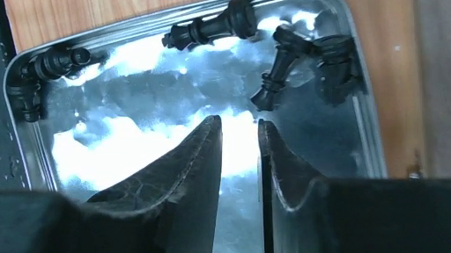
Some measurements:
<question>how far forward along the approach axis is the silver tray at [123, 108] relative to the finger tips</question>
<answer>Approximately 0.036 m.</answer>
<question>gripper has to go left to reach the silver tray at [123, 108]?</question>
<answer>Yep.</answer>
